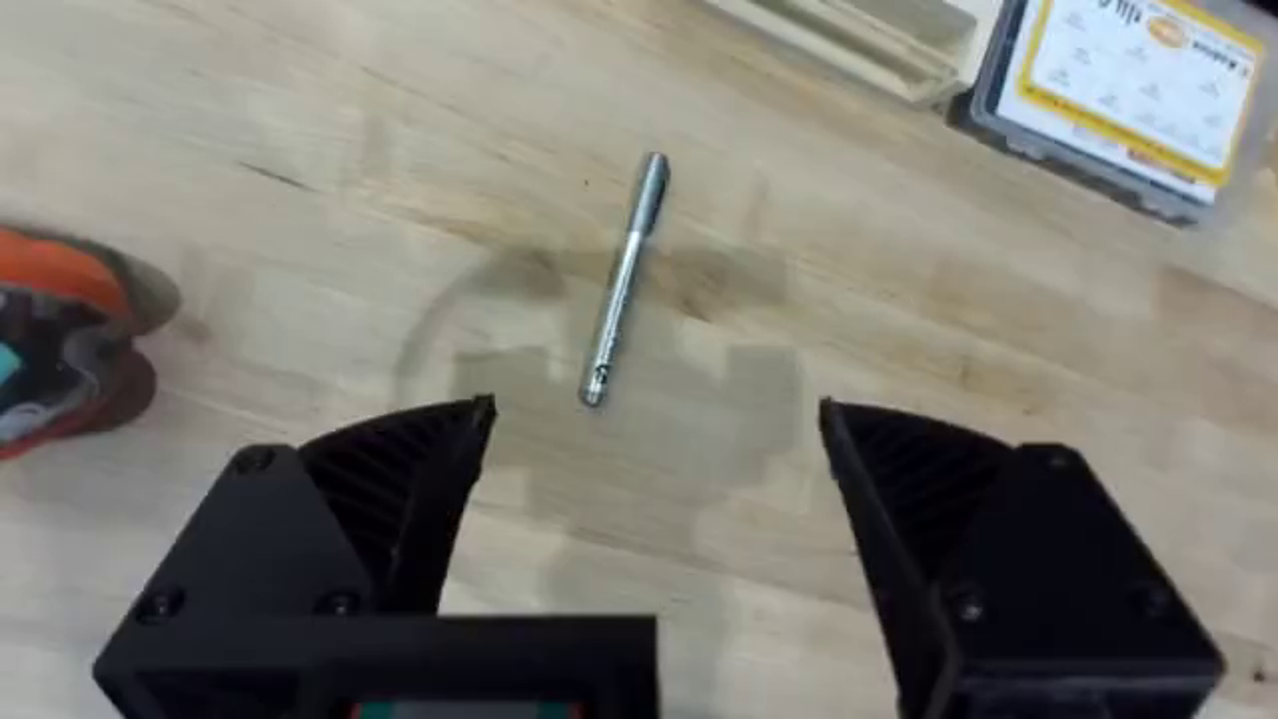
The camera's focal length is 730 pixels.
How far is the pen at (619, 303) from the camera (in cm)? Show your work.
True size ≈ 14.1 cm
Opposite edges: (591, 406), (660, 154)
Size in the image = √((660 - 591)² + (406 - 154)²) = 261 px
Depth = focal length · true size / size in the image = 730 · 14.1 / 261 = 39.4 cm
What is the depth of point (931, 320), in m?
0.448
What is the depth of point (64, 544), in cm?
35.0
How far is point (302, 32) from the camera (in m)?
0.361
